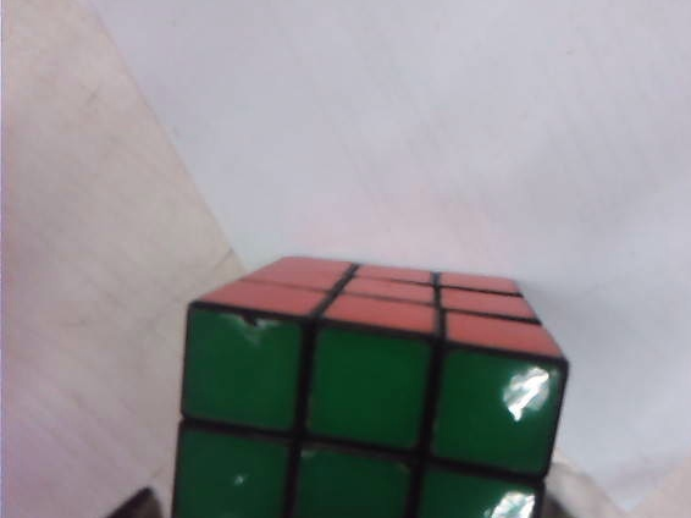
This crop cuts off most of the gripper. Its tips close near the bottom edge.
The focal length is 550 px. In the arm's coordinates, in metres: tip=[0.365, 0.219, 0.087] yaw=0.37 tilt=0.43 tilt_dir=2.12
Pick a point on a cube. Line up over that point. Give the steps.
Cube: pixel (370, 406)
Going straight down, the gripper lands at: (345, 495)
Error right in the picture: about 0.005 m
Error up in the picture: about 0.018 m
Picture right, in the arm's axes = (cos(yaw), sin(yaw)) = (cos(0.37), sin(0.37)) = (0.932, 0.362)
Picture up, in the arm's axes = (-sin(yaw), cos(yaw)) = (-0.362, 0.932)
Move = error right * picture right + error up * picture up = 0.005 * (0.932, 0.362) + 0.018 * (-0.362, 0.932) = (-0.002, 0.019) m
Target = tip + move = (0.365, 0.219) + (-0.002, 0.019) = (0.363, 0.238) m
Length of the move = sqrt((-0.002)^2 + 0.019^2) = 0.019 m
Already lined up (within 0.02 m)? 0.019 < 0.02, so yes
